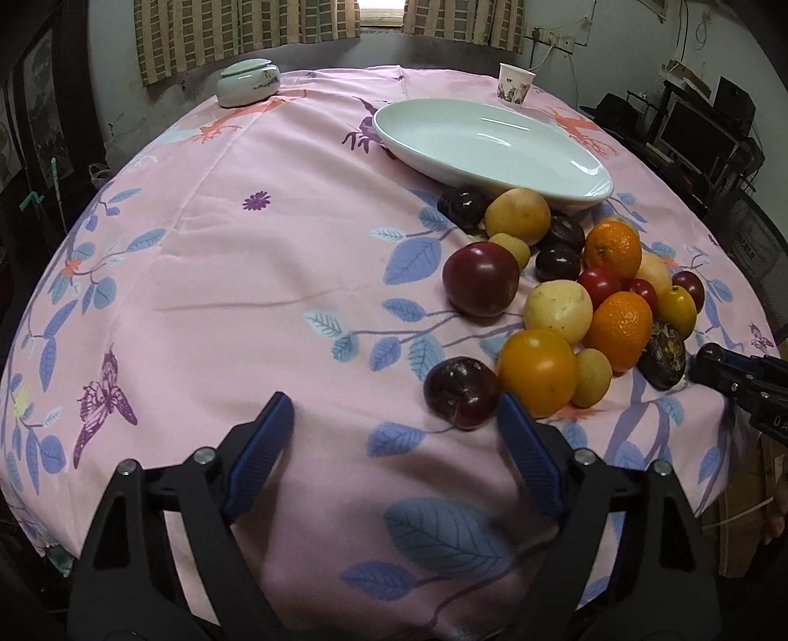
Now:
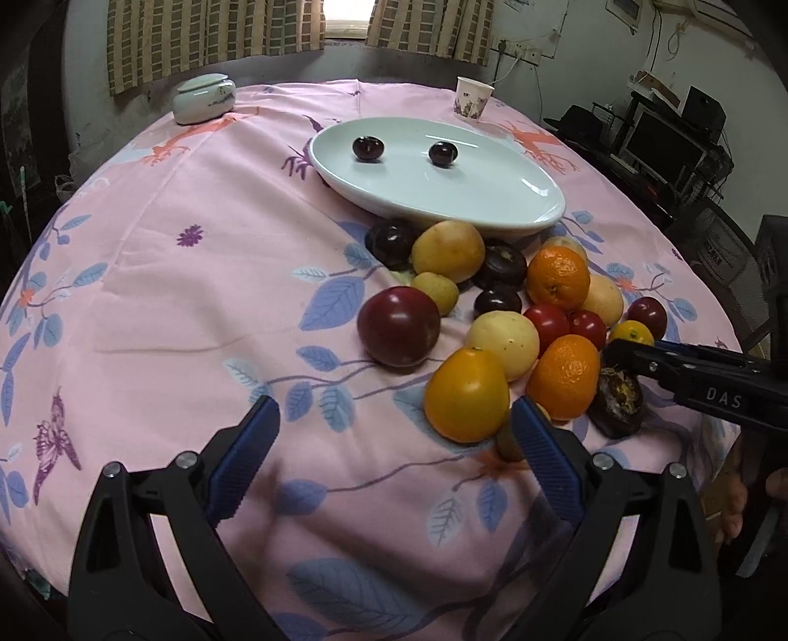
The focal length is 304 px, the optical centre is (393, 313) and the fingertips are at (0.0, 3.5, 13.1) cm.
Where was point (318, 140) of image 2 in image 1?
[379, 117]
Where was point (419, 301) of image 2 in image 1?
[502, 255]
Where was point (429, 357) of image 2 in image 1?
[507, 311]
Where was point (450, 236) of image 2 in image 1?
[521, 201]
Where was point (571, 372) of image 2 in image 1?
[626, 324]
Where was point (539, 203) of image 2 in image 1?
[591, 180]
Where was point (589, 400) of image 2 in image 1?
[641, 353]
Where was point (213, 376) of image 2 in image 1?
[292, 329]
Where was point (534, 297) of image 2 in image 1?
[590, 265]
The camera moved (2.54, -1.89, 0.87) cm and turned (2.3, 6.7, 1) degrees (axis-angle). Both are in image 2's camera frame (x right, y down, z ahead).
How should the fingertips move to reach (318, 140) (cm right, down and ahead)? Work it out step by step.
Same point in image 1: (379, 117)
Lens distortion: too large to triangulate
Estimated depth ≈ 25.7 cm
Right of the camera ≈ -7.4 cm
Down from the camera ≈ -16.9 cm
Offset = (right, down, depth) - fingertips = (-7.4, -16.9, 25.7) - (0.0, 3.5, 13.1) = (-7.4, -20.4, 12.6) cm
Would closing now pinch that exact spot? no
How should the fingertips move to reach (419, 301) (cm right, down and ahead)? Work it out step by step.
Same point in image 1: (502, 255)
Lens distortion: too large to triangulate
Estimated depth ≈ 14.4 cm
Right of the camera = (x - centre x) · depth / focal length = (419 - 393) · 14.4 / 304 = 1.2 cm
Down from the camera = (y - centre y) · depth / focal length = (301 - 313) · 14.4 / 304 = -0.6 cm
Offset = (right, down, depth) - fingertips = (1.2, -0.6, 14.4) - (0.0, 3.5, 13.1) = (1.2, -4.1, 1.3) cm
Would closing now pinch that exact spot? no
